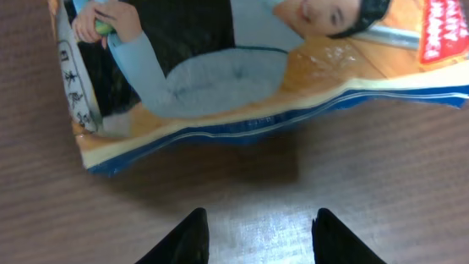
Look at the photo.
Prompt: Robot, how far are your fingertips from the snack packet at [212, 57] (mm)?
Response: 60 mm

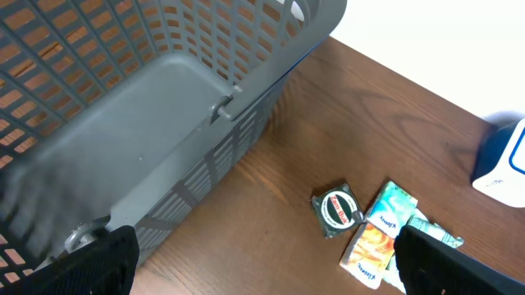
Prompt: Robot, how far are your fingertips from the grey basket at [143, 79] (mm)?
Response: 437 mm

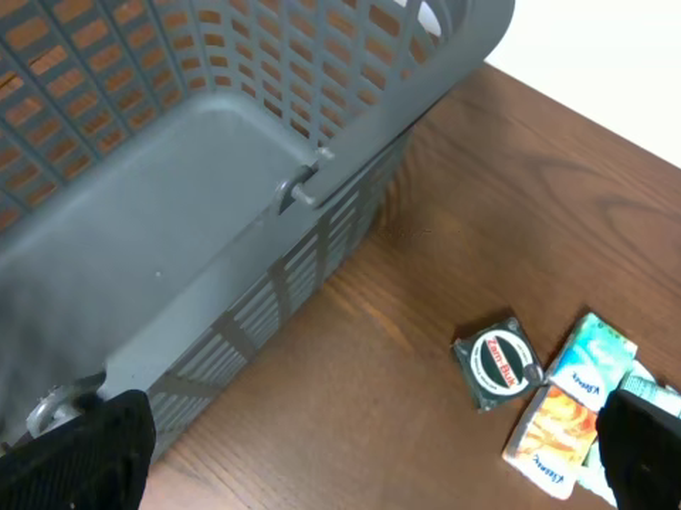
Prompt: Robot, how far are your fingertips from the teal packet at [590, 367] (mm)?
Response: 363 mm

